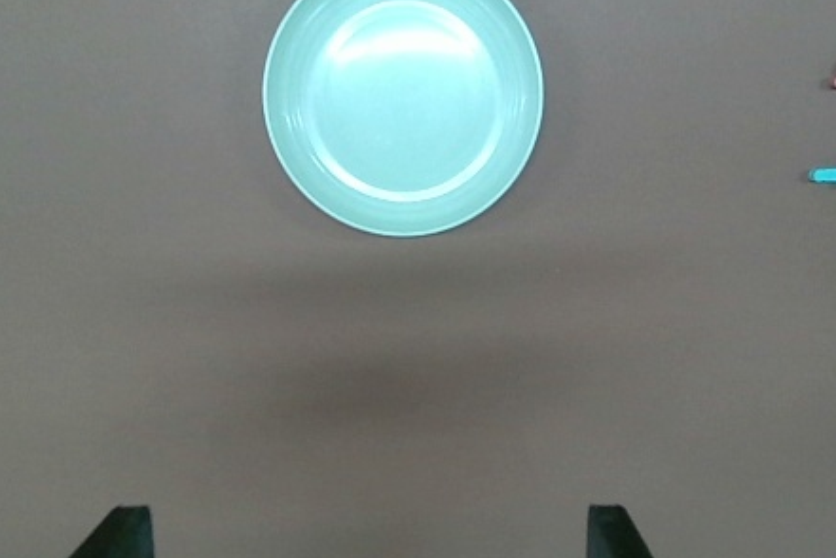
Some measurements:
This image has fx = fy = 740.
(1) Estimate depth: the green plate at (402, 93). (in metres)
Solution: It's about 0.535m away.
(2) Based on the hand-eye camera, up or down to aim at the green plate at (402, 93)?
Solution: Move the hand up.
